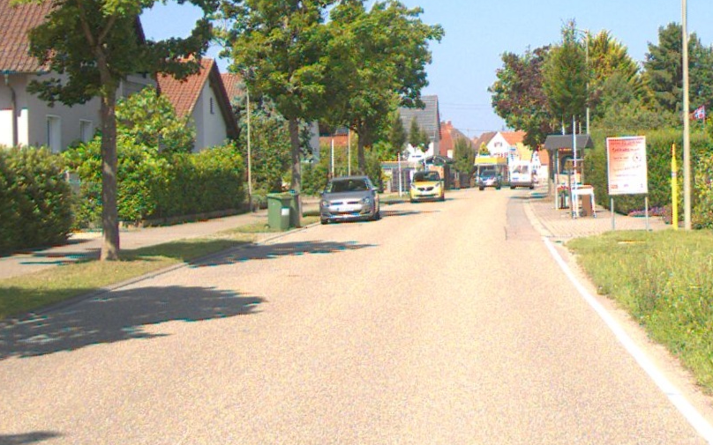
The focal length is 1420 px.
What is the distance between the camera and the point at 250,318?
616 inches

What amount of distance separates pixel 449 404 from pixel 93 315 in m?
8.53

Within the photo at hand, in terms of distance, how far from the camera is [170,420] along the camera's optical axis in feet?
29.8

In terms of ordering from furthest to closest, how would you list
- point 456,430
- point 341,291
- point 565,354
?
point 341,291
point 565,354
point 456,430

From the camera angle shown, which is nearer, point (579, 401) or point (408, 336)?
point (579, 401)

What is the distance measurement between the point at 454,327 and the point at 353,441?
612 centimetres

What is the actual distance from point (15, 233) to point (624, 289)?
1755cm

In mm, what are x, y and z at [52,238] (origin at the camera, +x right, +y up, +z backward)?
(-6966, -335, -33788)

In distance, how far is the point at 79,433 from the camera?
28.9ft

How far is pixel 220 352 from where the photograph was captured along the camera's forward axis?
12511mm

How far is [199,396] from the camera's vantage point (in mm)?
9919

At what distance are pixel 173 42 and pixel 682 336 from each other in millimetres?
16635

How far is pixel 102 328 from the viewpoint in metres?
15.5

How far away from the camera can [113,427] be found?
9.00 m

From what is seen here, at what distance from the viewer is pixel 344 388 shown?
33.4 ft

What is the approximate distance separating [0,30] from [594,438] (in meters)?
39.6

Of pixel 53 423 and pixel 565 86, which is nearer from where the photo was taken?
pixel 53 423

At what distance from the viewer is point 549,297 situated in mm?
17738

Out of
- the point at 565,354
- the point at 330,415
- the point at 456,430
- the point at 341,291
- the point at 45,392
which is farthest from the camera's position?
the point at 341,291

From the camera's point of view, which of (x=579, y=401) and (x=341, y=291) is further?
(x=341, y=291)

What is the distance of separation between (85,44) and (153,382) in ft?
53.4

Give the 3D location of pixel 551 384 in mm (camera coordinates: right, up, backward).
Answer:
(1428, -1131, -10378)

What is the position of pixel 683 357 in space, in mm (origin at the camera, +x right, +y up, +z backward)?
(2676, -1056, -11517)
